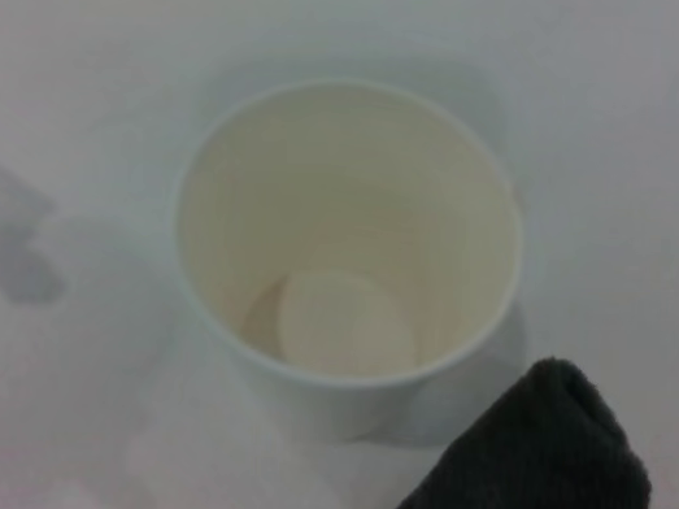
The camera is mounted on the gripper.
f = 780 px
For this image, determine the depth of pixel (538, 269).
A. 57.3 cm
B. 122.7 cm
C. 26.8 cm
C
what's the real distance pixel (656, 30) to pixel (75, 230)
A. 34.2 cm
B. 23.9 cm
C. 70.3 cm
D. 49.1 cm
B
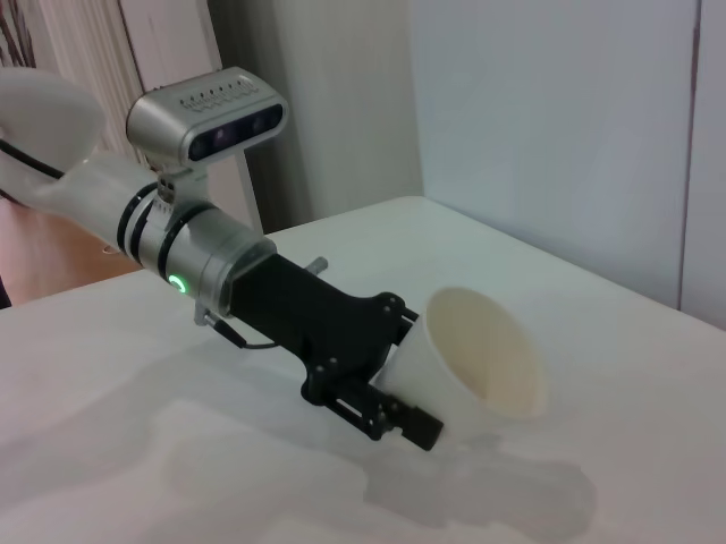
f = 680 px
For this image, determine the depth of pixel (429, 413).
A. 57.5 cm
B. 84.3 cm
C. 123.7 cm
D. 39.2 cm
D
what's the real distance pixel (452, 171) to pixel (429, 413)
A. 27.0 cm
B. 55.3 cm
B
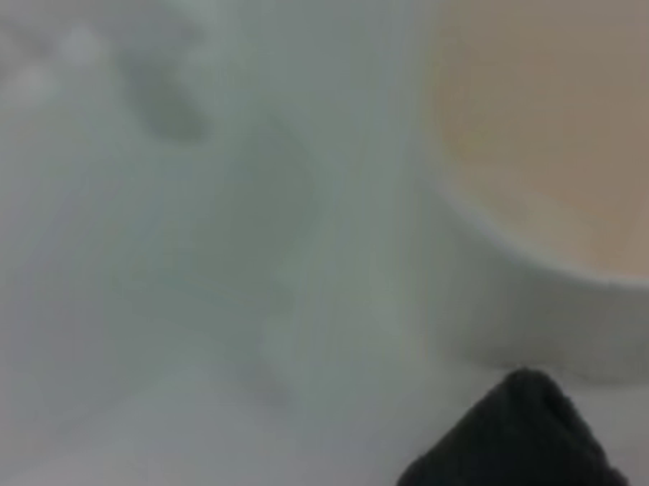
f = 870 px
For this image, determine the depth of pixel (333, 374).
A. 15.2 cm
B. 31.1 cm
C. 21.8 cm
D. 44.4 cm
C
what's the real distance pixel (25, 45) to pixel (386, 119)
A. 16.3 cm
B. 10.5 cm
B
